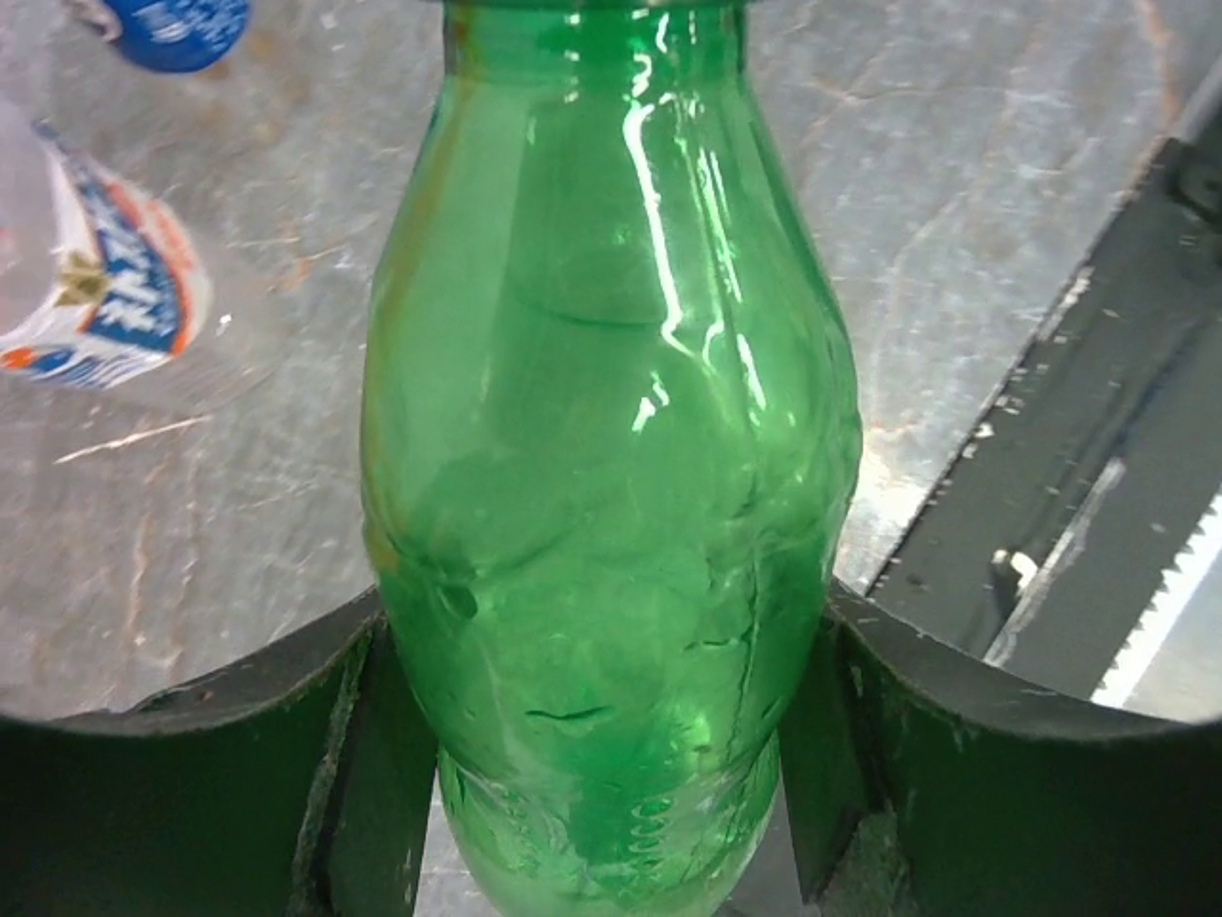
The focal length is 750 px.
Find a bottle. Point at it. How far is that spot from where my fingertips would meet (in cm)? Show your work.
Where the fingertips would meet: pixel (612, 559), depth ≈ 14.9 cm
Bottle: pixel (121, 300), depth ≈ 21.5 cm
Forward = object depth - fingertip depth = 21.5 - 14.9 = 6.6 cm
Right of the fingertips ≈ -14.3 cm
Down from the fingertips ≈ -6.6 cm
Straight-line distance = √(forward² + right² + down²) = √(6.6² + (-14.3)² + (-6.6)²) = 17.1 cm
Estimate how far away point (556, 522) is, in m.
0.068
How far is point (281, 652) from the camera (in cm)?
9.1
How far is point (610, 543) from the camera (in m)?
0.069
